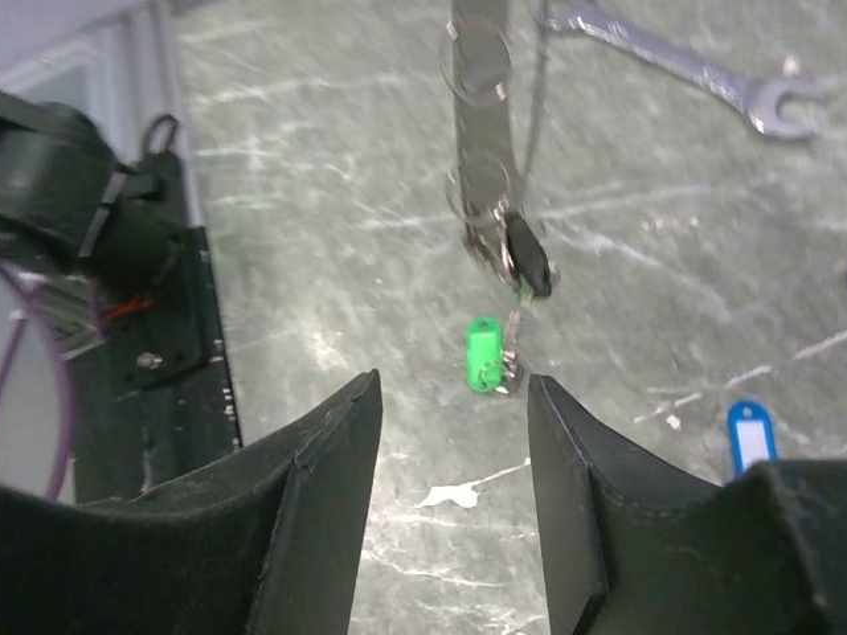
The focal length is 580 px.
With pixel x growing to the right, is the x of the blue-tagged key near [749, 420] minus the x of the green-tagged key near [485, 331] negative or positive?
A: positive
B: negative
A

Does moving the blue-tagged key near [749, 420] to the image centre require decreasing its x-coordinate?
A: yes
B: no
A

